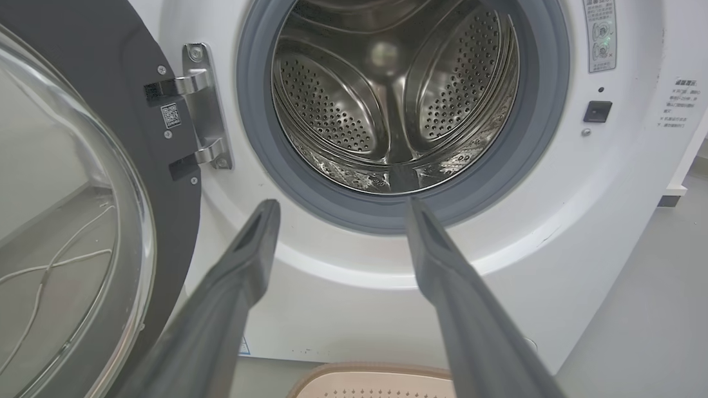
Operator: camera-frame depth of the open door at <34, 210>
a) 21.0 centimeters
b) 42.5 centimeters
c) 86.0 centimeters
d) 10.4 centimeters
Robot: a) 21.0 centimeters
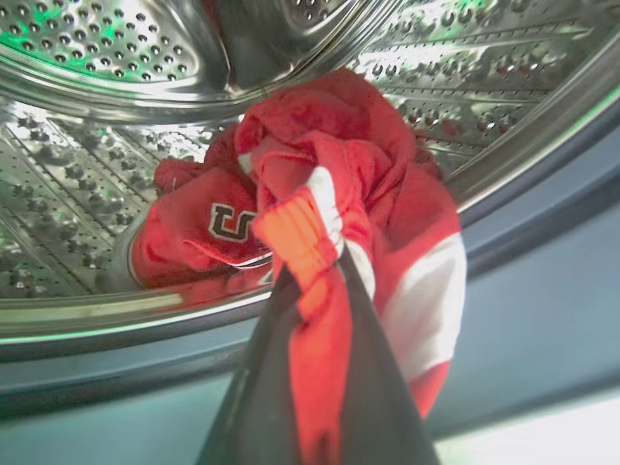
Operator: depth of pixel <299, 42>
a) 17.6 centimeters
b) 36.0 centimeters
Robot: b) 36.0 centimeters
